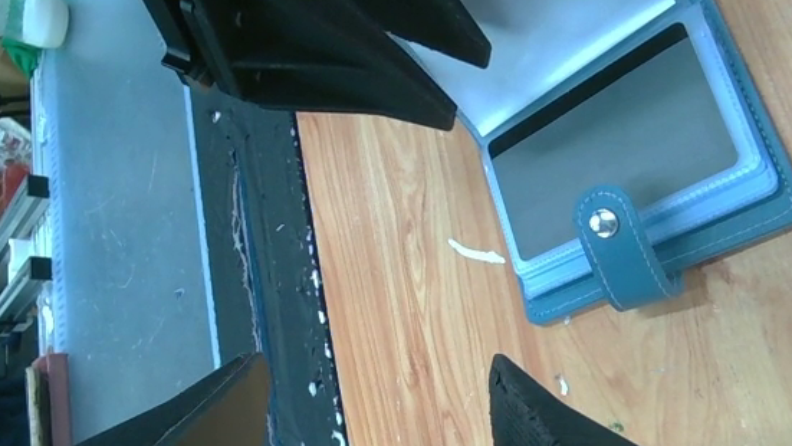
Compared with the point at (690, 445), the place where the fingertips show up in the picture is higher.
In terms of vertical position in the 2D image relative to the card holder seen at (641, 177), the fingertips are further down.
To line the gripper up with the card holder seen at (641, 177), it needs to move 4 inches right.
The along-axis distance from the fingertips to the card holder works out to 3 inches.
